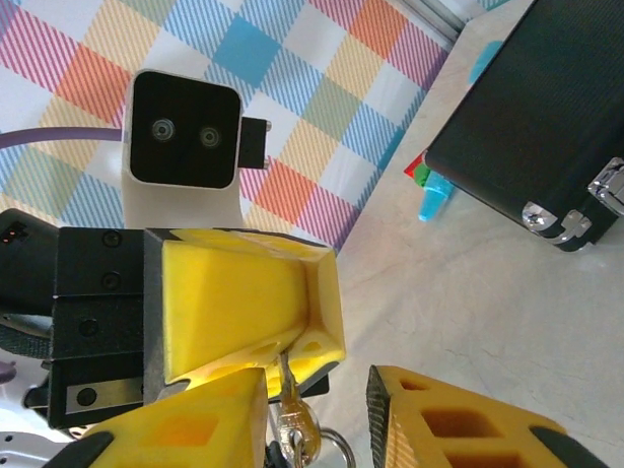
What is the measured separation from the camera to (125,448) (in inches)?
2.35

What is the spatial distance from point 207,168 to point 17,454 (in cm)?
37.2

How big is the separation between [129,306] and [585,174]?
282 mm

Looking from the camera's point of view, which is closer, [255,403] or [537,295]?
[255,403]

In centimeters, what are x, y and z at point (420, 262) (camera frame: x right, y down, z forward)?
(12.9, 3.4, 47.5)

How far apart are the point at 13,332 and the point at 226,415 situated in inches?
7.04

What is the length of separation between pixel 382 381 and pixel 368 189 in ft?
2.335

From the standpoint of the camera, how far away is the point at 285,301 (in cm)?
8.5

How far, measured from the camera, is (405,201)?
57.8 cm

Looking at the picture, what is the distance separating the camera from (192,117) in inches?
6.25

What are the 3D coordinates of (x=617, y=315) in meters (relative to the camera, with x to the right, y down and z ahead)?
(0.200, 0.053, 0.258)

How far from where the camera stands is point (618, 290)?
26.4 cm

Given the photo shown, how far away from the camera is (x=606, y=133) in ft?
0.841

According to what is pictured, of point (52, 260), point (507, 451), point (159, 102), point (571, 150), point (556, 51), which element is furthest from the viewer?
point (556, 51)

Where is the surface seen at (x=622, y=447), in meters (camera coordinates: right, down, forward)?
(0.176, 0.121, 0.223)

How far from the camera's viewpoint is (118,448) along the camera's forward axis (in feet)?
0.196

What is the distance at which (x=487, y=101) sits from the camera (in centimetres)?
38.6

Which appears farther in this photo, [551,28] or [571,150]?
[551,28]

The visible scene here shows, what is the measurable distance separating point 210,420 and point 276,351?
0.023 meters

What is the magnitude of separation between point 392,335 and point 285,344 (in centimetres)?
39.3

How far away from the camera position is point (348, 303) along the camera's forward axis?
0.584 metres

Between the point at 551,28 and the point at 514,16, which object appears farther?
the point at 514,16

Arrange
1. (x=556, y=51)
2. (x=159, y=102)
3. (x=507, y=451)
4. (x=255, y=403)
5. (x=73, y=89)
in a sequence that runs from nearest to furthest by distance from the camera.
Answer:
(x=507, y=451)
(x=255, y=403)
(x=159, y=102)
(x=556, y=51)
(x=73, y=89)
